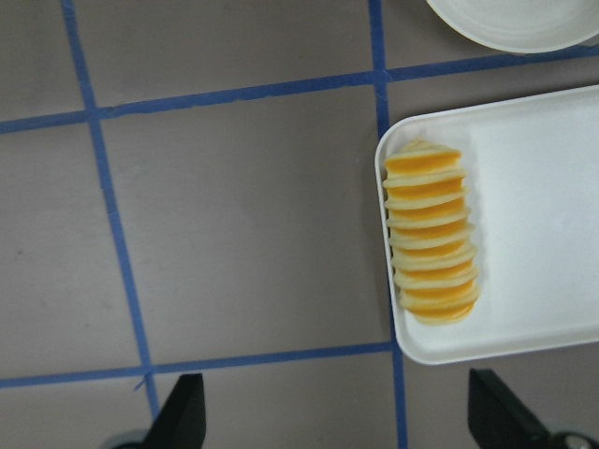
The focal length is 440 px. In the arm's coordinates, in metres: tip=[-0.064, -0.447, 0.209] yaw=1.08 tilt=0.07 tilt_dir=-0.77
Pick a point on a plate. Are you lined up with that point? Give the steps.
Plate: at (529, 149)
Going straight down, the gripper lands at: (320, 243)
Gap right in the picture ≈ 0.172 m
Gap up in the picture ≈ 0.078 m
Picture right, in the arm's axes = (cos(yaw), sin(yaw)) = (cos(1.08), sin(1.08)) = (0.471, 0.882)
Picture up, in the arm's axes = (-sin(yaw), cos(yaw)) = (-0.882, 0.471)
Move = gap right × picture right + gap up × picture up = 0.172 × (0.471, 0.882) + 0.078 × (-0.882, 0.471) = (0.012, 0.188) m
New position = tip + move = (-0.064, -0.447) + (0.012, 0.188) = (-0.052, -0.259) m
Distance to move = √(0.012² + 0.188²) = 0.188 m
Lined up (within 0.02 m)? 0.188 ≥ 0.02, so no
